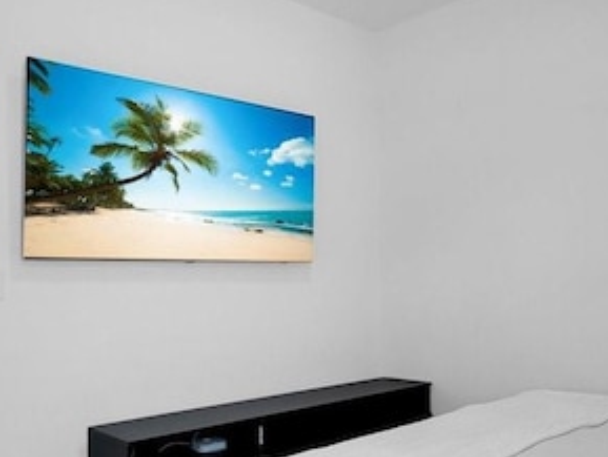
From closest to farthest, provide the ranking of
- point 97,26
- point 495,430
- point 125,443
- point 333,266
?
point 495,430 → point 125,443 → point 97,26 → point 333,266

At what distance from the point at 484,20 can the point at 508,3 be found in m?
0.16

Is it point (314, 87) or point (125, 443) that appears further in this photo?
point (314, 87)

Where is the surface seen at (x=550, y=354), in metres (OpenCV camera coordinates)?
(1.25, 0.64, 3.10)

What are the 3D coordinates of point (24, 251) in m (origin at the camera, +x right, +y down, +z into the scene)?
(-1.09, 0.11, 2.90)

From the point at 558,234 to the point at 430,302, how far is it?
0.95 m

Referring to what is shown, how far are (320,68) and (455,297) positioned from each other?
5.13 ft

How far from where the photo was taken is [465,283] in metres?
3.57

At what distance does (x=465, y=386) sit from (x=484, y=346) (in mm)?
275

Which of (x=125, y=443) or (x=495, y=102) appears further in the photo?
(x=495, y=102)

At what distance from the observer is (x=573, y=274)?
3.02m

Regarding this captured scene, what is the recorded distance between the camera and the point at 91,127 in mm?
3066

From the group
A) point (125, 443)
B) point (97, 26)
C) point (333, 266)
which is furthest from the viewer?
point (333, 266)

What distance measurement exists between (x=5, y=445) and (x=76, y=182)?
1.10 meters

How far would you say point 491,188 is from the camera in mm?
3470

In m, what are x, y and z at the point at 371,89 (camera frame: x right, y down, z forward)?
(0.45, -0.88, 4.23)

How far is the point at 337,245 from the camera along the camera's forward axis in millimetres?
3980

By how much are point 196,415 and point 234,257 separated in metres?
0.81

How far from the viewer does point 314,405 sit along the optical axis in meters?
3.17

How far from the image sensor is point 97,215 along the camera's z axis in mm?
3064

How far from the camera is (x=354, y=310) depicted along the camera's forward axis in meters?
4.00

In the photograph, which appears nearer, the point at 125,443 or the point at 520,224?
the point at 125,443

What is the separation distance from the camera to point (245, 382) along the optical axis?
3.47 meters
